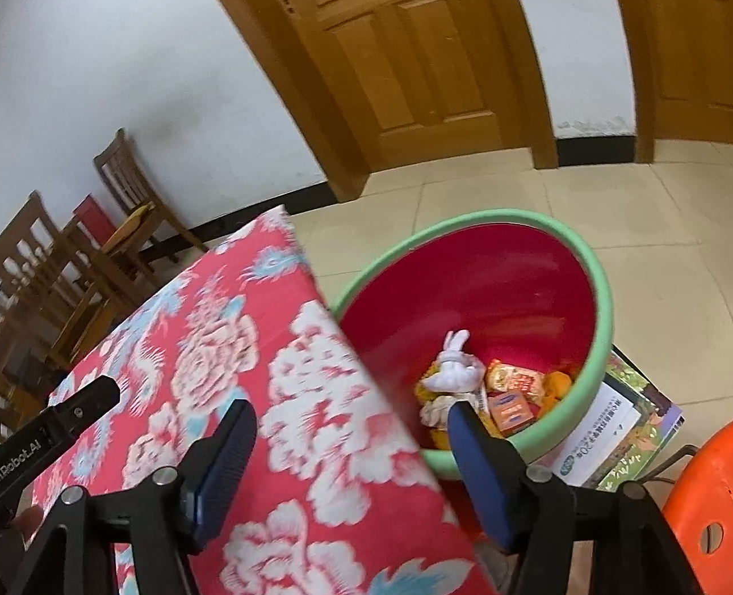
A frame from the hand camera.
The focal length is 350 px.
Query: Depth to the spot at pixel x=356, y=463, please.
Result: Approx. 0.19 meters
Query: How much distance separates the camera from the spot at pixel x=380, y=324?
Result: Approx. 0.38 meters
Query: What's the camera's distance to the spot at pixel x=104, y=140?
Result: Approx. 1.48 meters
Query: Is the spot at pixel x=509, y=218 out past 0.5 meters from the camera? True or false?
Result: False
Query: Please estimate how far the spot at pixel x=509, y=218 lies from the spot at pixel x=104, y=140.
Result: Approx. 2.22 meters
